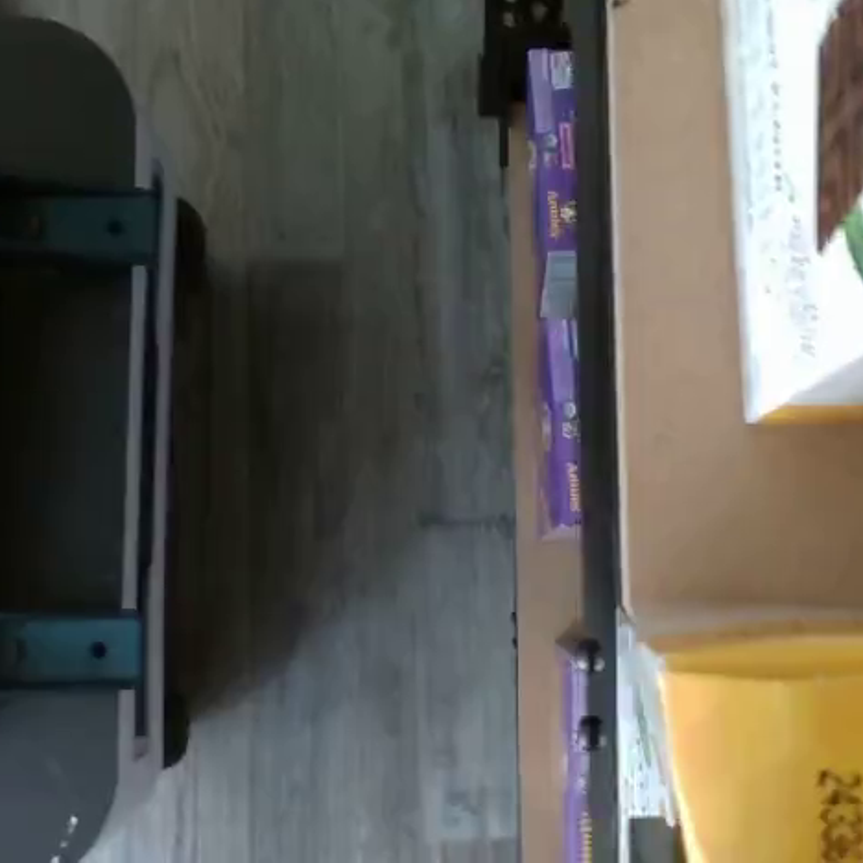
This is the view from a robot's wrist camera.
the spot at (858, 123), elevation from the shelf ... 3.7 inches
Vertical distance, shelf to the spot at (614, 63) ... 0.0 inches
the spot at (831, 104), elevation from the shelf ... 3.3 inches
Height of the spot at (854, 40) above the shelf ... 3.8 inches
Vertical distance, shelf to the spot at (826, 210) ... 2.9 inches
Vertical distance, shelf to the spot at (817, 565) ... 0.0 inches
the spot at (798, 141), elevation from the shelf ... 2.5 inches
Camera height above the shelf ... 10.2 inches
